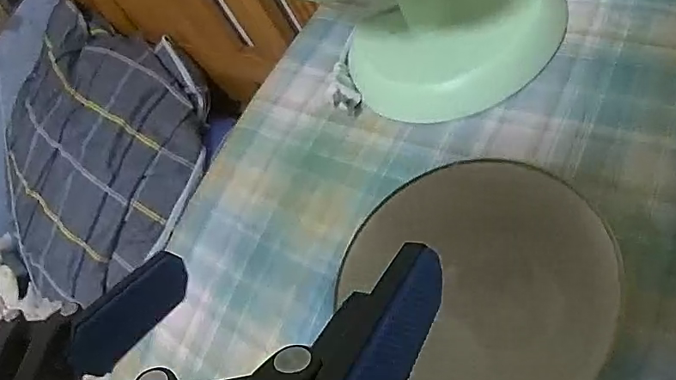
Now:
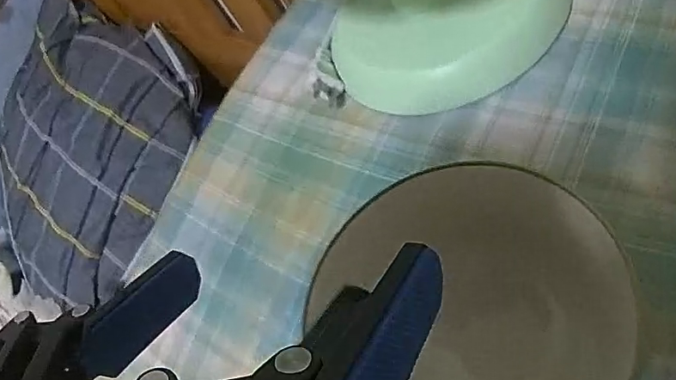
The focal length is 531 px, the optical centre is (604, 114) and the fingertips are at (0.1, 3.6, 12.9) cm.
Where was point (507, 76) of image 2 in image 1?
[510, 88]
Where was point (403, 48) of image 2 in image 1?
[415, 63]
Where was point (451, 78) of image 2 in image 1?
[459, 91]
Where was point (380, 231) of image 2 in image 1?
[391, 228]
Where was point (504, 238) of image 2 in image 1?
[509, 224]
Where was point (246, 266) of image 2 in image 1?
[271, 259]
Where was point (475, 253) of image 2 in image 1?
[482, 239]
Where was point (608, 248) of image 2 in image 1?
[599, 236]
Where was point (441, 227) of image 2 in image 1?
[451, 218]
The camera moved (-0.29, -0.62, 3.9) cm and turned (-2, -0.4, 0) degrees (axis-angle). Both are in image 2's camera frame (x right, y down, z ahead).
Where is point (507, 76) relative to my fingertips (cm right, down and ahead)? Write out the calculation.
In image 1: (510, 88)
Lens distortion: small
Corrected for the turn = (510, 88) rotated by (2, 0.4, 0) degrees = (514, 69)
Disparity in x = 514 - 507 = 7 px, too small to triangulate
Depth ≈ 31.1 cm
Right of the camera = (x - centre x) * depth / focal length = (507 - 604) * 31.1 / 531 = -5.7 cm
Down from the camera = (y - centre y) * depth / focal length = (76 - 114) * 31.1 / 531 = -2.2 cm
From the fingertips = (right, down, depth) - fingertips = (-5.7, -2.2, 31.1) - (0.1, 3.6, 12.9) = (-5.8, -5.8, 18.2) cm
Would closing now pinch that exact spot? no
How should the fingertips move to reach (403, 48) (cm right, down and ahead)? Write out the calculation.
In image 1: (415, 63)
Lens distortion: too large to triangulate
Depth ≈ 31.1 cm
Right of the camera ≈ -12.5 cm
Down from the camera ≈ -4.1 cm
From the fingertips = (right, down, depth) - fingertips = (-12.5, -4.1, 31.1) - (0.1, 3.6, 12.9) = (-12.6, -7.7, 18.2) cm
Would closing now pinch that exact spot? no
